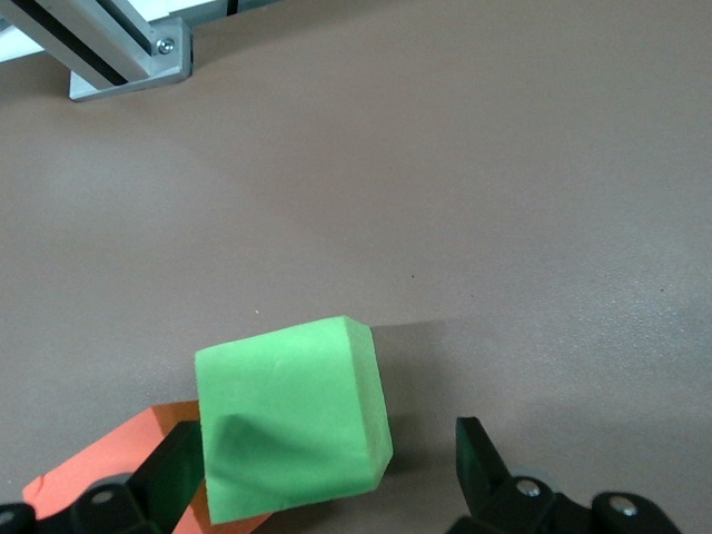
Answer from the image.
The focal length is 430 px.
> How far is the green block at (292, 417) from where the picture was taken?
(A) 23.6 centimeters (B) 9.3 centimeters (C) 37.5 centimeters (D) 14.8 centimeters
(D)
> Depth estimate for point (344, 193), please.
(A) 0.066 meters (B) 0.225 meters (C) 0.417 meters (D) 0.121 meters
(B)
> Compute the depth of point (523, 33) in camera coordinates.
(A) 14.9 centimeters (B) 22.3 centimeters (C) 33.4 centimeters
(B)
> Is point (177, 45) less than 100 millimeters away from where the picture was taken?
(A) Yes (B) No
(B)
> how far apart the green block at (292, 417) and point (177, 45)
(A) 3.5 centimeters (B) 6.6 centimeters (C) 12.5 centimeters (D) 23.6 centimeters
(D)
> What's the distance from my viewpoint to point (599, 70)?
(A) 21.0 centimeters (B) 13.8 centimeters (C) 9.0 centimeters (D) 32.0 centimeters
(A)
